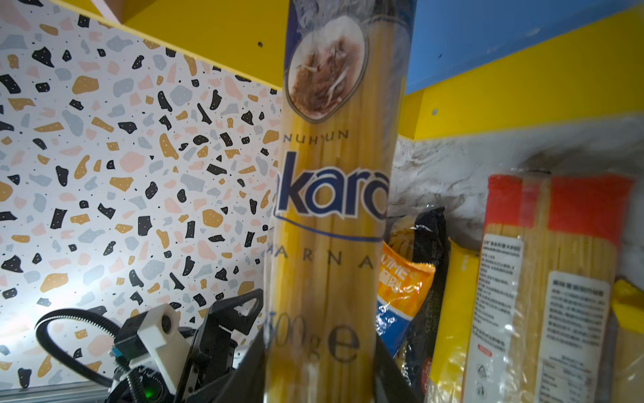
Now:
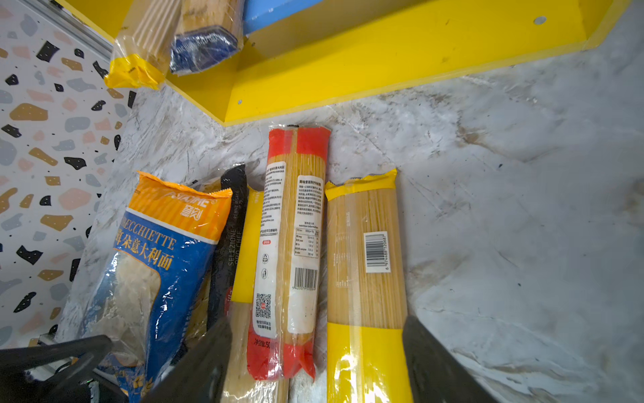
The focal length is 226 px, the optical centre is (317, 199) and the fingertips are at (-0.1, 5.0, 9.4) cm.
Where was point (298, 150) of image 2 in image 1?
[551, 224]
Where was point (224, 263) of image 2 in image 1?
[421, 328]
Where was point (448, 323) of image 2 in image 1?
out of view
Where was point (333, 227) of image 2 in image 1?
out of view
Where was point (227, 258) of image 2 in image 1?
[424, 323]
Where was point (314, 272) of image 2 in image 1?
out of view
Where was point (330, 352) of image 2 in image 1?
out of view
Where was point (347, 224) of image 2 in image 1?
out of view
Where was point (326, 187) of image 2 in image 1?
[615, 297]
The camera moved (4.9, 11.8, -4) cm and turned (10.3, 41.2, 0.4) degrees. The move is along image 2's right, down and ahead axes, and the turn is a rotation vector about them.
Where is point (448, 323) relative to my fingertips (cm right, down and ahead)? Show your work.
Same point in image 1: out of view, so can't triangulate
Depth by eye ≈ 21.0 cm
Right of the camera ≈ 12.2 cm
Down from the camera ≈ 10.7 cm
From the fingertips = (right, down, depth) - fingertips = (12.2, 10.7, 21.0) - (-0.1, 5.0, 9.4) = (12.3, 5.7, 11.6) cm
Between the fingers? no
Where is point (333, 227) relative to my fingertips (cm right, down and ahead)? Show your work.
Same point in image 1: out of view, so can't triangulate
Depth by eye ≈ 26.5 cm
Right of the camera ≈ 1.9 cm
Down from the camera ≈ 3.0 cm
From the fingertips = (right, down, depth) - fingertips = (1.9, 3.0, 26.5) - (-0.1, 5.0, 9.4) = (2.0, -2.0, 17.1) cm
Between the fingers? no
